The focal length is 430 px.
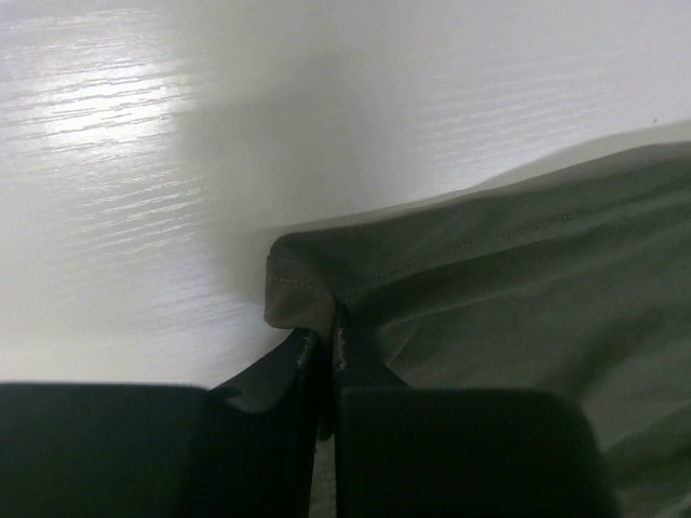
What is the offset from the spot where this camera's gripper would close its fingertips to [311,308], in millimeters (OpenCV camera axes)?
(-5, -2, -12)

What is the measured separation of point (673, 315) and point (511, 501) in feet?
0.681

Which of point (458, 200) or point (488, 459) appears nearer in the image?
point (488, 459)

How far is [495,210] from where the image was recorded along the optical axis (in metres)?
0.142

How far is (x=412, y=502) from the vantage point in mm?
29

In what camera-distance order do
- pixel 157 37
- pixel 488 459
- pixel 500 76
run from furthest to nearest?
pixel 500 76, pixel 157 37, pixel 488 459

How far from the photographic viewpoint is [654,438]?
23.6 centimetres

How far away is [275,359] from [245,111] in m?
0.068

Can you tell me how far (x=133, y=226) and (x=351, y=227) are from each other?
0.217 feet

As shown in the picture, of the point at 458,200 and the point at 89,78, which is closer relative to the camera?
the point at 89,78

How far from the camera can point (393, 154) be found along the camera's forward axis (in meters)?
0.130

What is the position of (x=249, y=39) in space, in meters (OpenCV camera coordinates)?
(-0.025, -0.057, 0.108)

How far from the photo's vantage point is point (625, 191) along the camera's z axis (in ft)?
0.488

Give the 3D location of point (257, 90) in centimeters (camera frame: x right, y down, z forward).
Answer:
(-2.4, -4.7, 11.4)

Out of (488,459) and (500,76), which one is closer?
(488,459)

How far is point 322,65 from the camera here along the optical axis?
0.114 m

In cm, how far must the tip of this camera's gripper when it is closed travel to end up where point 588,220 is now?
9.9

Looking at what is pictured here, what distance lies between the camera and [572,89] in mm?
131

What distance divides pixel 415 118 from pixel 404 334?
0.252ft

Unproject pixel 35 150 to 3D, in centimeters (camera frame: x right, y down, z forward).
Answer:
(-8.2, -3.0, 11.1)

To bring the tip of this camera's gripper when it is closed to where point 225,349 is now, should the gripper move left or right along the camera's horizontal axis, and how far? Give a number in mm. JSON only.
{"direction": "left", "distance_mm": 38}

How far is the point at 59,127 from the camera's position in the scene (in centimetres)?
11.0

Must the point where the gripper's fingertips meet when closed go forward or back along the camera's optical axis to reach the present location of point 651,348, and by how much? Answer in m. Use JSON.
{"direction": "forward", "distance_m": 0.046}

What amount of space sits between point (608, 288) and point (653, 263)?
20 mm

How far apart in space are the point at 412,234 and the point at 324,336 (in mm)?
48

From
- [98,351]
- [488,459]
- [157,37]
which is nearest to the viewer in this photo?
[488,459]

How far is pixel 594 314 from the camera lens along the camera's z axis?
0.579ft
